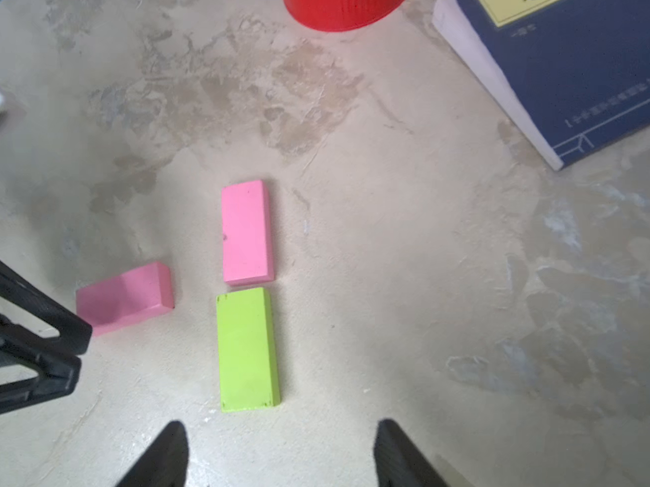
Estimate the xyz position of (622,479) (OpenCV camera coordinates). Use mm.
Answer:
(129, 97, 164)

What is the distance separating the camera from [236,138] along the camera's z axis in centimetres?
24.5

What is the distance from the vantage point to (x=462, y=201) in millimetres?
212

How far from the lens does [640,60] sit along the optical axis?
0.216 m

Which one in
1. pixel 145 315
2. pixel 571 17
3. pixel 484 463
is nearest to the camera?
pixel 484 463

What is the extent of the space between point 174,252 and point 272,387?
0.110 metres

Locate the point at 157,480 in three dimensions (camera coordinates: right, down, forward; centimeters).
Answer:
(-3.8, 4.9, 7.0)

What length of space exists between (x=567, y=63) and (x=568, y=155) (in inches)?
2.15

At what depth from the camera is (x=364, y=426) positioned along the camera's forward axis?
6.98 inches

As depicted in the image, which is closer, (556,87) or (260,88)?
(556,87)

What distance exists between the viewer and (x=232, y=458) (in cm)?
17.7

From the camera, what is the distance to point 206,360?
19.5 cm

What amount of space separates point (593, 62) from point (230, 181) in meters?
0.227

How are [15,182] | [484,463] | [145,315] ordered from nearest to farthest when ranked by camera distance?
[484,463], [145,315], [15,182]

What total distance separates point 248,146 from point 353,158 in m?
0.077

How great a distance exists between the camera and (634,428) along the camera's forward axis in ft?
0.556

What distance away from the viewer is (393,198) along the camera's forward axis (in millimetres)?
217

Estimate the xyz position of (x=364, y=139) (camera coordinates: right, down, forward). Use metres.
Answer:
(0.024, -0.064, 0.232)

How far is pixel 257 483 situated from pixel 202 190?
6.89 inches

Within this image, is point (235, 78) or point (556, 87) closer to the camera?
point (556, 87)

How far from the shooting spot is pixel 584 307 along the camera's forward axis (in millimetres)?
187

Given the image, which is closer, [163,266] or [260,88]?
[163,266]

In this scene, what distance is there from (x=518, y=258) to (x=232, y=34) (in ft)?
0.863
